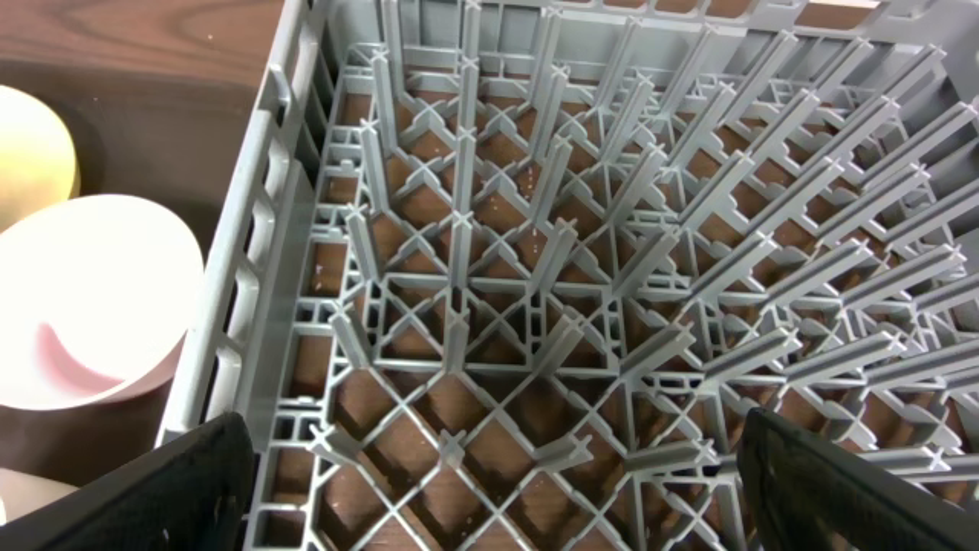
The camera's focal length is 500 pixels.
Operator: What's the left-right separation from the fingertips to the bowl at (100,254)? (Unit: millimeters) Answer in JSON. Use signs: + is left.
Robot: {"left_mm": 228}
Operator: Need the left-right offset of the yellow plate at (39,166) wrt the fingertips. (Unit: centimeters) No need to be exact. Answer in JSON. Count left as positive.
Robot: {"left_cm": 30}
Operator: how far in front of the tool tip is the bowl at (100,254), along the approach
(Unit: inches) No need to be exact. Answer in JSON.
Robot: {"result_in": 8}
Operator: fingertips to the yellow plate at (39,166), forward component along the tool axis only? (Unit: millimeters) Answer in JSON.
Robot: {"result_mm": 260}
